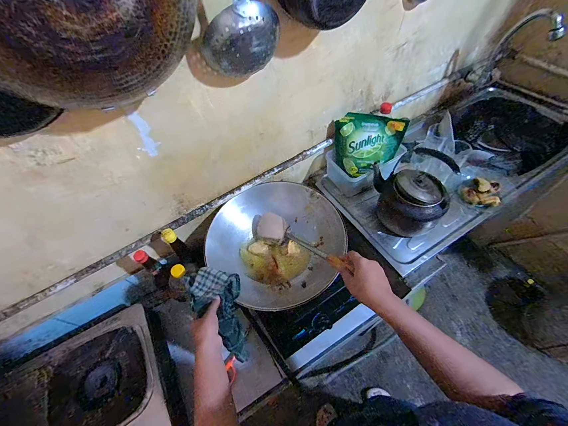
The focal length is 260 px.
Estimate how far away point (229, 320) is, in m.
0.567
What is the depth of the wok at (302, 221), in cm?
75.3
